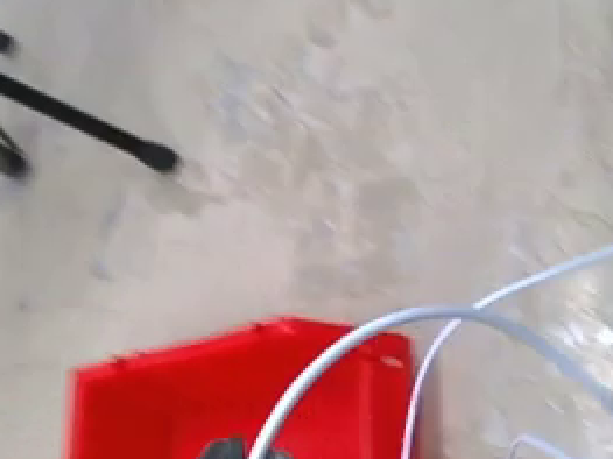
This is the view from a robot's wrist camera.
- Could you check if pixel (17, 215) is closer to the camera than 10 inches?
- No.
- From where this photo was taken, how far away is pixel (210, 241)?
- Close to 23.1 inches.
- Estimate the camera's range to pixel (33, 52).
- 30.4 inches from the camera.
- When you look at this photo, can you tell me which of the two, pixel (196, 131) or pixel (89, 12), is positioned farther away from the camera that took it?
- Pixel (89, 12), I'd say.
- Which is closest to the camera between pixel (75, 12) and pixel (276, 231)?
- Pixel (276, 231) sits closer.
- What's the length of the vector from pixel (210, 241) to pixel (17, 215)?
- I'd say 7.7 inches.
